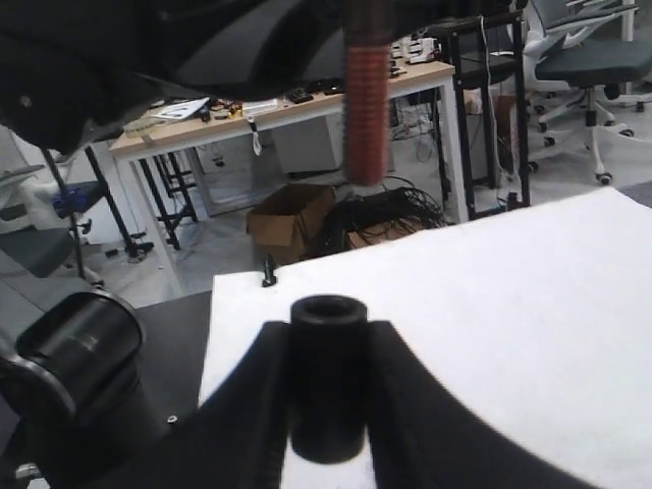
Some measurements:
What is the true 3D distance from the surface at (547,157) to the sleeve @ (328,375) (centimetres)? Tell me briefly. roughly 287cm
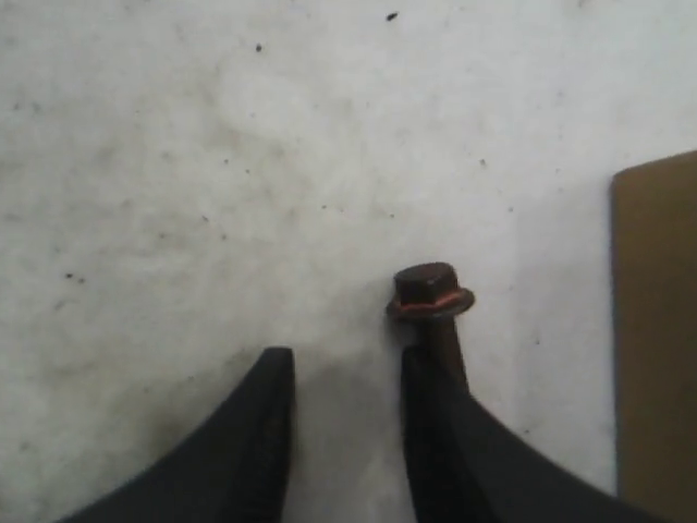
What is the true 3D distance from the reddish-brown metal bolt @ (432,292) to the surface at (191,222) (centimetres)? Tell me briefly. roughly 6cm
